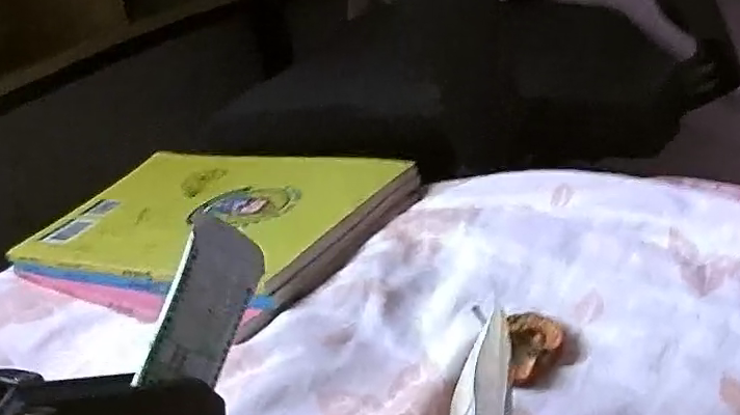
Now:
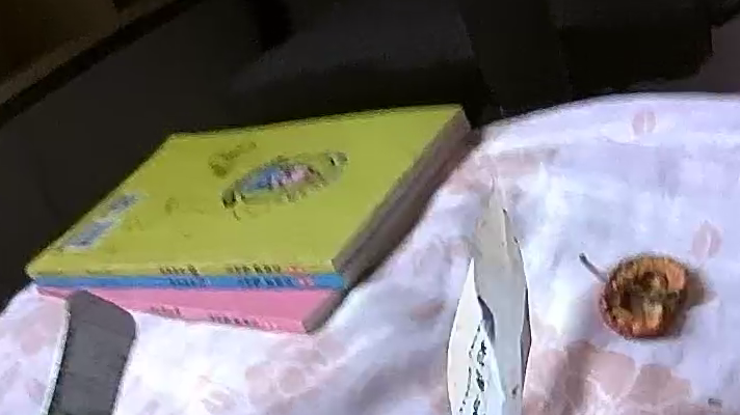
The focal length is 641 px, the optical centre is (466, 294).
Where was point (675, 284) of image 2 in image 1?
[551, 342]
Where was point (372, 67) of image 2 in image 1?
[349, 114]
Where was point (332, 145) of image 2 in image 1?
[292, 182]
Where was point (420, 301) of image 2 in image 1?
[333, 329]
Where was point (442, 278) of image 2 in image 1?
[357, 312]
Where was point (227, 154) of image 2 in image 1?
[200, 177]
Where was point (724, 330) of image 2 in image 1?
[587, 387]
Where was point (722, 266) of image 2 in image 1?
[599, 330]
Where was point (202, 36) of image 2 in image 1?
[206, 56]
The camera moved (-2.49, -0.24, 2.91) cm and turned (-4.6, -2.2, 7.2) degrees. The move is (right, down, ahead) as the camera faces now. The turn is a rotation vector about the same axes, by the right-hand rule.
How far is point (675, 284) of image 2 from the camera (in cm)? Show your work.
In image 1: (551, 342)
Lens distortion: too large to triangulate
Depth ≈ 18.2 cm
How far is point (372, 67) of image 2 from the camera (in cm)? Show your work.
In image 1: (349, 114)
Lens distortion: too large to triangulate
Depth ≈ 46.3 cm
